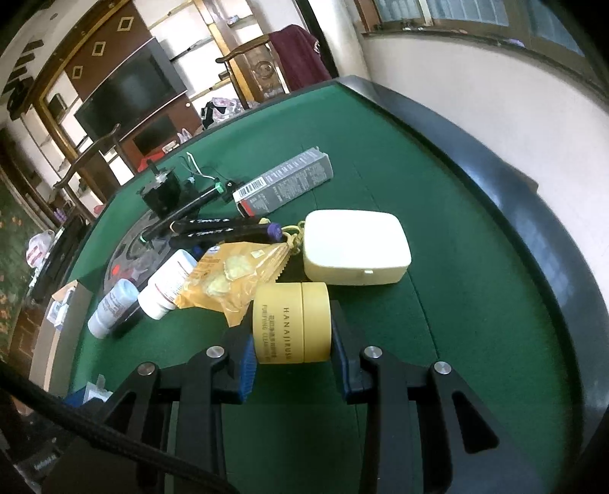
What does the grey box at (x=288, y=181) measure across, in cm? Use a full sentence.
The width of the grey box at (x=288, y=181) is 3.6 cm.
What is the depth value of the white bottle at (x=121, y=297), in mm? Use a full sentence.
From the lens, the white bottle at (x=121, y=297) is about 195 mm away.
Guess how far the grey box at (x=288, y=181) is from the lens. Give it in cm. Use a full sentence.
In camera coordinates, the grey box at (x=288, y=181) has a depth of 20.7 cm.
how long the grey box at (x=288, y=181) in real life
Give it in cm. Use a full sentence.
The longest side of the grey box at (x=288, y=181) is approximately 9.4 cm.
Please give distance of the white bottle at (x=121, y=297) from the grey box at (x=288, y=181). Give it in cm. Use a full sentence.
The Euclidean distance from the white bottle at (x=121, y=297) to the grey box at (x=288, y=181) measures 20.8 cm.
